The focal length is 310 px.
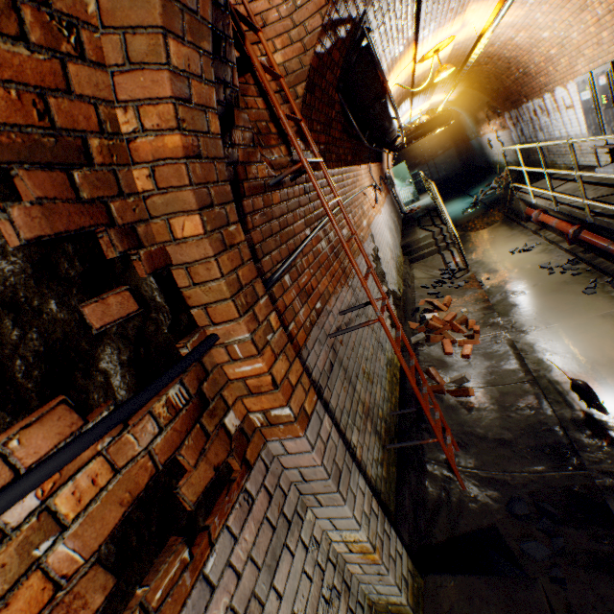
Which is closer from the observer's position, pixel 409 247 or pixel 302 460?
pixel 302 460

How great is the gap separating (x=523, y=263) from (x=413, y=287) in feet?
7.64

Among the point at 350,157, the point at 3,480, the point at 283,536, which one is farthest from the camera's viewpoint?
the point at 350,157

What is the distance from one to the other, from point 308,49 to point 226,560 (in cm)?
338

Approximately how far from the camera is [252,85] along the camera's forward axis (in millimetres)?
2385

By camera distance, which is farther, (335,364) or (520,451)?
(520,451)

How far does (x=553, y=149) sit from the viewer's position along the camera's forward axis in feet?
28.3

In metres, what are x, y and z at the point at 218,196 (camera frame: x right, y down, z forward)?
(-0.35, -0.43, 1.20)

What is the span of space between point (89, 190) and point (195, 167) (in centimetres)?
33

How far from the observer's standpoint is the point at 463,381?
13.2 feet

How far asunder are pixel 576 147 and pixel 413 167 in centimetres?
1519

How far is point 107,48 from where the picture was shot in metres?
0.93

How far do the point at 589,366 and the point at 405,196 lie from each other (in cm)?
1414

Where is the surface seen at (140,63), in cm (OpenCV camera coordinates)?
(-50, -73, 93)

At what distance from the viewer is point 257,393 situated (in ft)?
4.50

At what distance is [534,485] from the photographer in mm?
2711

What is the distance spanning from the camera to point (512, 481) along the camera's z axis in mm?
2807

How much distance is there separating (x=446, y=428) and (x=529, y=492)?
0.78 m

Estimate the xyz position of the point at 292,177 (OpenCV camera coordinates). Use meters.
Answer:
(-0.12, -1.07, 2.52)

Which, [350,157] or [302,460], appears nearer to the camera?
[302,460]

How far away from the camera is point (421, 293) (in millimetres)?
6953

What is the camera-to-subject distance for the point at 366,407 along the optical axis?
2777 mm

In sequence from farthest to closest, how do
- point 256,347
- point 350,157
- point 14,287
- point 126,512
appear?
point 350,157
point 256,347
point 126,512
point 14,287
